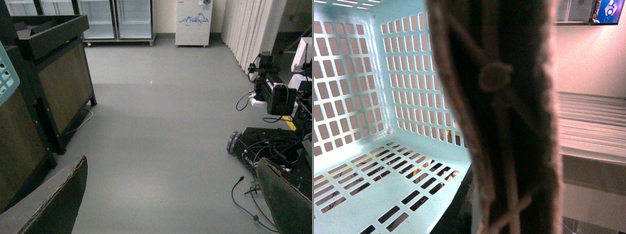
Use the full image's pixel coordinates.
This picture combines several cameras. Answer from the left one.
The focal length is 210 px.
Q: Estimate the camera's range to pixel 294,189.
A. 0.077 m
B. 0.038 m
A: A
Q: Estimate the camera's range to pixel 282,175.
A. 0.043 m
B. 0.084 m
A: B
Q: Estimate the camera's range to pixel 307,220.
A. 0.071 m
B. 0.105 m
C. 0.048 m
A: A
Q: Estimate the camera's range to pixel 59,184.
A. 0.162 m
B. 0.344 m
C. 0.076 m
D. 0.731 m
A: C
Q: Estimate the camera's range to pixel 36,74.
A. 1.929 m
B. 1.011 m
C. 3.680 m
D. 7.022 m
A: B
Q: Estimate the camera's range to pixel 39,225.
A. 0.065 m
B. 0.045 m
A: A
